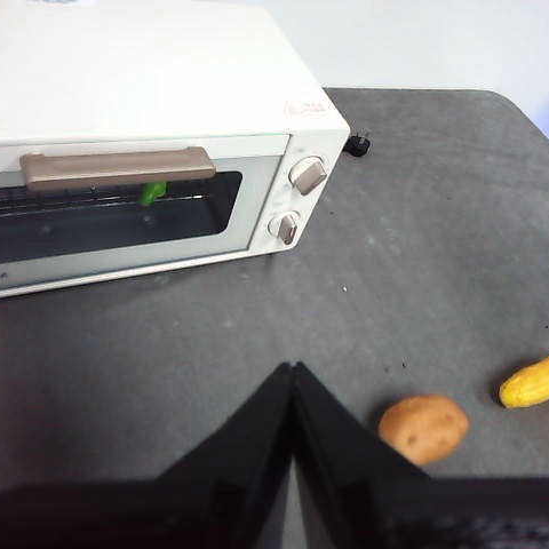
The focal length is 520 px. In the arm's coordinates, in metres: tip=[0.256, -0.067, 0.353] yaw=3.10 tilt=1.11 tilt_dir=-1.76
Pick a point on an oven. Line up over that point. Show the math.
Oven: at (122, 172)
Spot straight below the gripper: below the picture
Offset right in the picture ≈ -0.085 m
Offset up in the picture ≈ 0.234 m
Picture right, in the arm's axes = (cos(yaw), sin(yaw)) = (cos(3.10), sin(3.10)) = (-0.999, 0.042)
Picture up, in the arm's axes = (-sin(yaw), cos(yaw)) = (-0.042, -0.999)
Move = offset right · picture right + offset up · picture up = -0.085 · (-0.999, 0.042) + 0.234 · (-0.042, -0.999) = (0.075, -0.237) m
New position = tip + move = (0.256, -0.067) + (0.075, -0.237) = (0.331, -0.304) m
Length of the move = √(0.075² + (-0.237)²) = 0.249 m
Lined up to begin with (within 0.02 m)? 0.249 ≥ 0.02, so no
